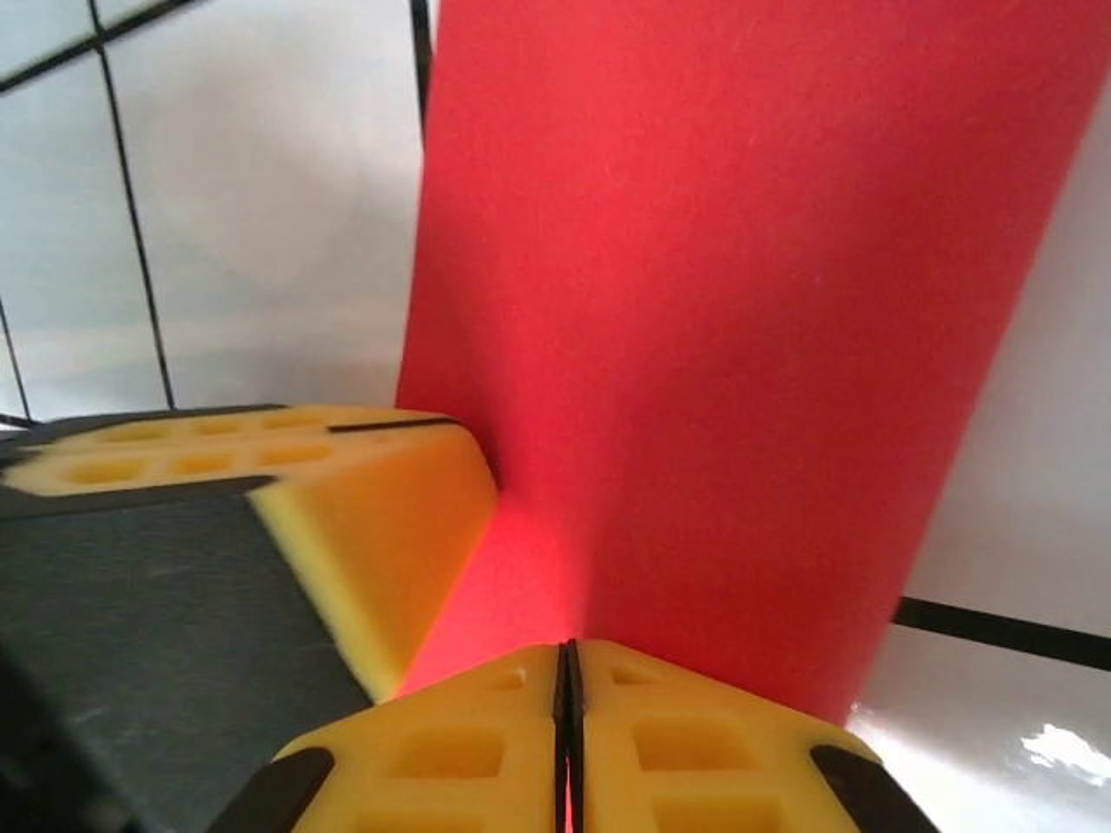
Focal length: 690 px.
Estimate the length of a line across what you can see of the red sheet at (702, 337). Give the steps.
Physical size ~ 8.6 cm
Opposite edges: (411, 314), (989, 361)
Size in pixels = sqrt((989 - 411)**2 + (361 - 314)**2) = 580 px
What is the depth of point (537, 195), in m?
0.098
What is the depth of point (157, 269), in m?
0.165
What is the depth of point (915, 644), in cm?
8.5
